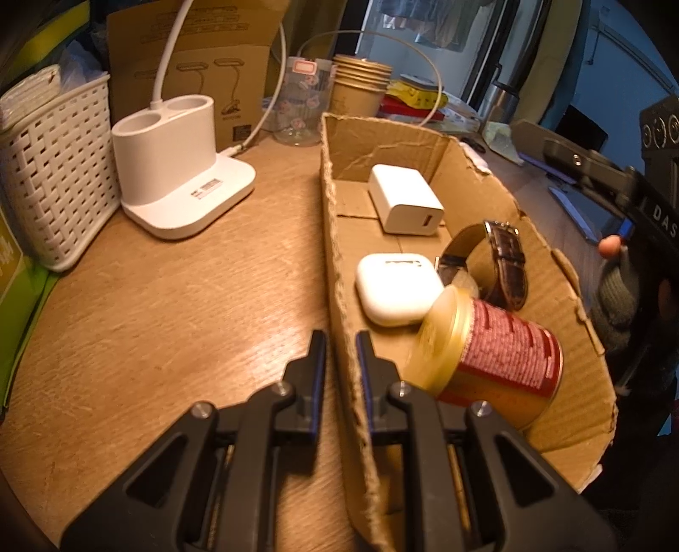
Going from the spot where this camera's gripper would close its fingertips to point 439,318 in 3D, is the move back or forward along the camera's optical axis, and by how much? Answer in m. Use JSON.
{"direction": "back", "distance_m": 0.025}

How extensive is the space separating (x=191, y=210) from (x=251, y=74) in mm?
156

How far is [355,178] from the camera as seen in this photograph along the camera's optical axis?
0.761 ft

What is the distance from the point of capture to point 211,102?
158 millimetres

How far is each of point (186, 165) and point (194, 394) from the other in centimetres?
16.4

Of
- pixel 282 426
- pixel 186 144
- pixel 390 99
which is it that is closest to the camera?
pixel 282 426

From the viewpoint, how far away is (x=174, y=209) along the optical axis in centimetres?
15.4

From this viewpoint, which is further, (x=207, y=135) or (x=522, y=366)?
(x=207, y=135)

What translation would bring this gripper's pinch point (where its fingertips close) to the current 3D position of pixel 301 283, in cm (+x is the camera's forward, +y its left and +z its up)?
(2.4, 2.1, 3.0)

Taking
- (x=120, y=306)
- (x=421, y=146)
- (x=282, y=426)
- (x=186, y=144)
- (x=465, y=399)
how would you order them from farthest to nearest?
(x=421, y=146) → (x=186, y=144) → (x=120, y=306) → (x=465, y=399) → (x=282, y=426)

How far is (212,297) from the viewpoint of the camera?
0.135 meters

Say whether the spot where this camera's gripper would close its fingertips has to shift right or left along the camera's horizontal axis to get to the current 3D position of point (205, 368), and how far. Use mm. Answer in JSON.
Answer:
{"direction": "left", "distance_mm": 64}

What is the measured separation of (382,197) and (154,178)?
0.563 ft

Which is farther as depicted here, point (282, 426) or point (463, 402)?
point (463, 402)

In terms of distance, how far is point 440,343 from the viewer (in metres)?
0.094

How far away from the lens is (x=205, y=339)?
0.393 ft

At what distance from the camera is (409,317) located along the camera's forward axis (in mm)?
133

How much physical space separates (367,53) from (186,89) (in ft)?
7.667

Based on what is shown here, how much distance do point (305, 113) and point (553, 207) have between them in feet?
1.568

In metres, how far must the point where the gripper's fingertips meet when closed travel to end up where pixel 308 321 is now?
0.020

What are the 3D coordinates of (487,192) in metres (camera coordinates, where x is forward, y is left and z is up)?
(0.166, -0.114, 0.062)

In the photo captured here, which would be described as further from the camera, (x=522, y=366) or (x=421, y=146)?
(x=421, y=146)

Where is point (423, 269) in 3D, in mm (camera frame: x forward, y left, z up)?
(143, -49, 3)

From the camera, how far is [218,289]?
0.458 ft

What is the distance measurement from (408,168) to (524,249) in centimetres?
13.7

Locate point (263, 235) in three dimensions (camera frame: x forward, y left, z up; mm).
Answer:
(173, 51, 27)

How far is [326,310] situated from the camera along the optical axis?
0.146 m
